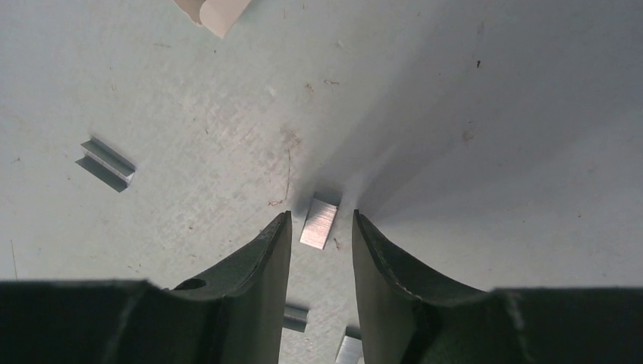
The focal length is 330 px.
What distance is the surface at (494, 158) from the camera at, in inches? 5.0 inches
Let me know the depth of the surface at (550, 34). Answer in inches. 4.1 inches
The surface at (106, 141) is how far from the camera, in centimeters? 15.9 centimeters
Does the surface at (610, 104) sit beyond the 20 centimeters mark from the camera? No
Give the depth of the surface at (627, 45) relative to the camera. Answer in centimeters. 10.1 centimeters
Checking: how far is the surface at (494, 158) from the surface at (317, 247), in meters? 0.086 meters
